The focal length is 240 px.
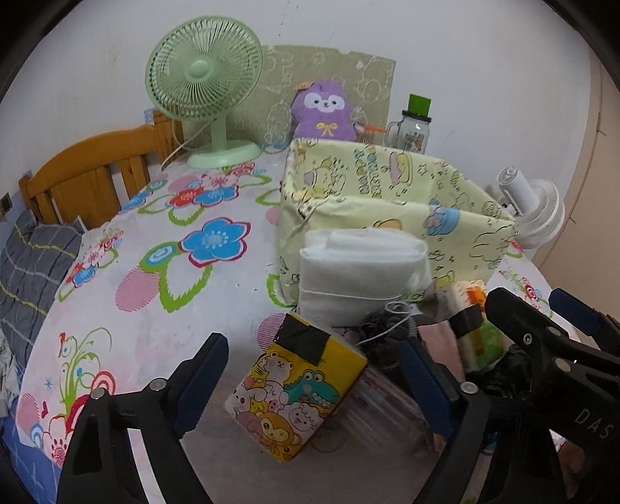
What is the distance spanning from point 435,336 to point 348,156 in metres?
0.206

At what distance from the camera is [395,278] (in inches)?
5.03

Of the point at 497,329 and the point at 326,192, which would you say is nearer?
the point at 497,329

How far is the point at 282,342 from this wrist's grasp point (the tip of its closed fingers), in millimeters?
18

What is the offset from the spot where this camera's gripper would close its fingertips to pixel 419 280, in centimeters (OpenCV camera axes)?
(6.4, -2.9, 0.3)

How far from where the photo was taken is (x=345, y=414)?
13.4 cm

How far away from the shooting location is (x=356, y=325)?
169 millimetres

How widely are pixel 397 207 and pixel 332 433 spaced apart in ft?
0.472

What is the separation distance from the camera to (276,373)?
11.6 centimetres

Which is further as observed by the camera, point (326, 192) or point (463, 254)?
point (326, 192)

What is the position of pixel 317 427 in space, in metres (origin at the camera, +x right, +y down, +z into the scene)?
(0.003, 0.078, 0.101)

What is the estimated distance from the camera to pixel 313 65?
0.426 meters

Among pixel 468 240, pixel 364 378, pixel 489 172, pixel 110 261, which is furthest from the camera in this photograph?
pixel 489 172

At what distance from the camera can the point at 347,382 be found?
10.5 cm

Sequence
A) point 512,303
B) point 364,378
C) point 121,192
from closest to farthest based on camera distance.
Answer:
point 512,303, point 364,378, point 121,192

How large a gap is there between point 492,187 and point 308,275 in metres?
0.922

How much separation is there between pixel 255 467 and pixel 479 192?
0.295 m

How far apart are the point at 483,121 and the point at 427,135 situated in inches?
13.25

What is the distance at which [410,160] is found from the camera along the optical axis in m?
0.248

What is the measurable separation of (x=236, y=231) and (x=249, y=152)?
291 millimetres

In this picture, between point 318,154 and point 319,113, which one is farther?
point 319,113

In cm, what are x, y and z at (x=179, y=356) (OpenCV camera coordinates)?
(-10.0, 6.5, 15.1)

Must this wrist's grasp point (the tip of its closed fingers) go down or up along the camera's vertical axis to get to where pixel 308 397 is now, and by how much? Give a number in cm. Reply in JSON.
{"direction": "down", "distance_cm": 2.8}

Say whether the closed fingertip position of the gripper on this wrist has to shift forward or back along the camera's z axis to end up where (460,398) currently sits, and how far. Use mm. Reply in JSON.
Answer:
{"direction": "back", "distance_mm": 67}

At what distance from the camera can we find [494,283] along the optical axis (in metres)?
0.232

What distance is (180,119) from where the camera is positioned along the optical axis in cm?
32.5

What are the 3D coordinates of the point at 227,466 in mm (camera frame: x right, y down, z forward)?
(-52, 119, 102)
